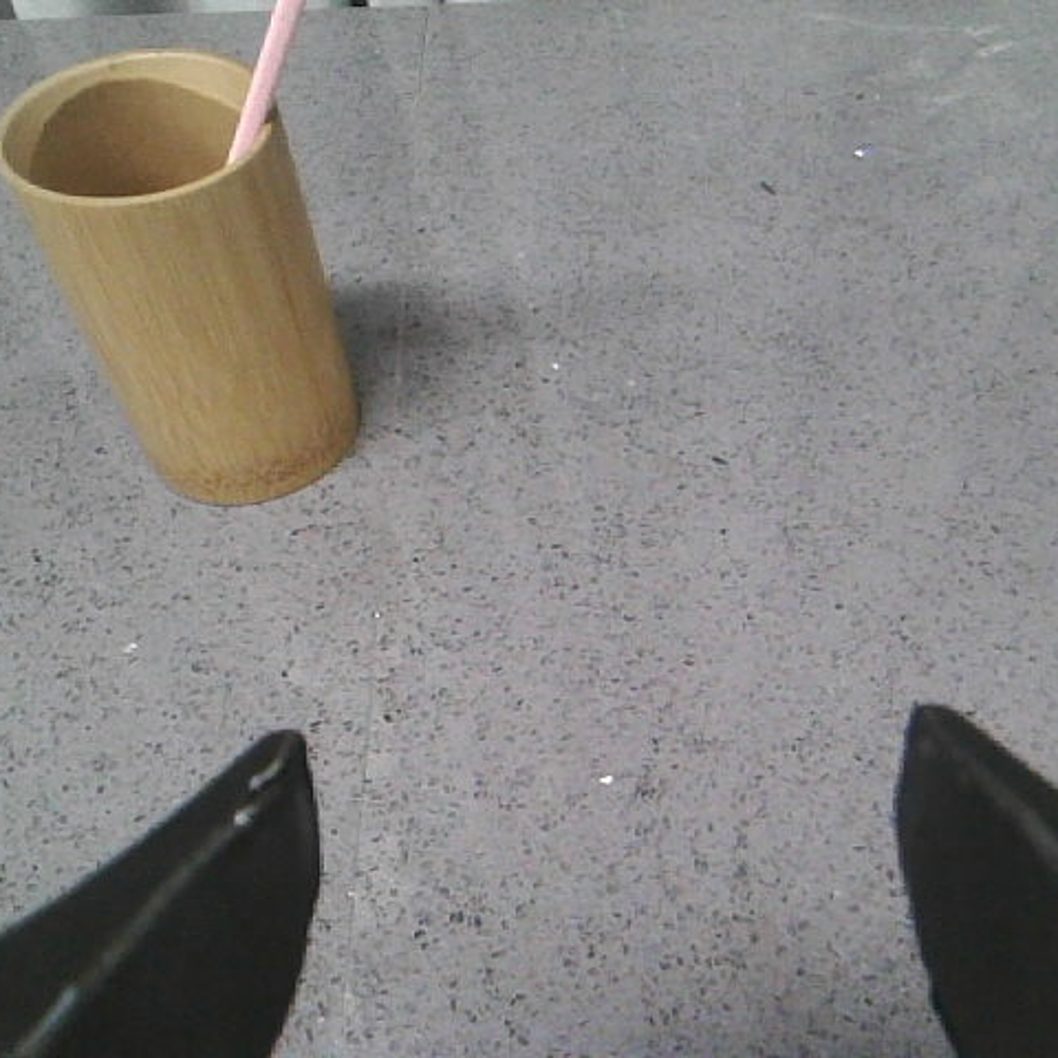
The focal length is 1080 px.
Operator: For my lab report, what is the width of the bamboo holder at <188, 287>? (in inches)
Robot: 2.9
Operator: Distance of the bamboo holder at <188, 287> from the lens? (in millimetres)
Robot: 311
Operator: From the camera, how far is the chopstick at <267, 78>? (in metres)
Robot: 0.302
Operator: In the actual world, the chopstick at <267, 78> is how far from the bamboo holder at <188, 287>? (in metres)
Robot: 0.062
